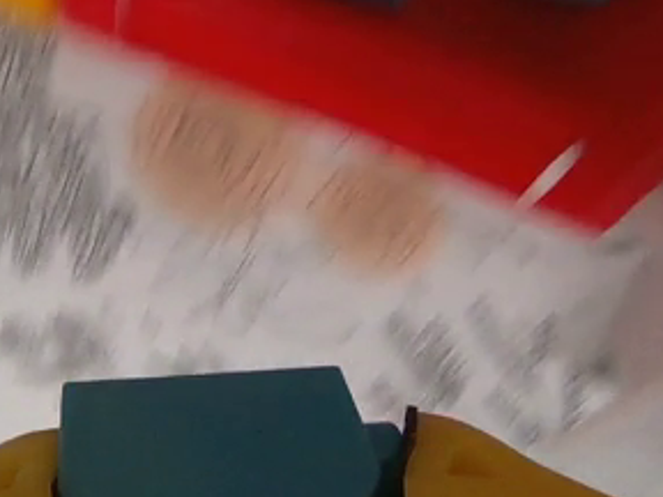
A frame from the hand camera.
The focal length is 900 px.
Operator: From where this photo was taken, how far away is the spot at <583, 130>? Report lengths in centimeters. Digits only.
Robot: 17.0
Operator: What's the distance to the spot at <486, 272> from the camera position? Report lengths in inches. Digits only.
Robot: 8.7
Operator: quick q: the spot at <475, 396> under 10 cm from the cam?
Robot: No.
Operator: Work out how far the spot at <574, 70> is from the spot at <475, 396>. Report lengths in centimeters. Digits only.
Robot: 8.2
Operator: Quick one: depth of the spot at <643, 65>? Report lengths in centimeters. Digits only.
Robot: 16.4
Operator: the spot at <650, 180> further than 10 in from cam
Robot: No.
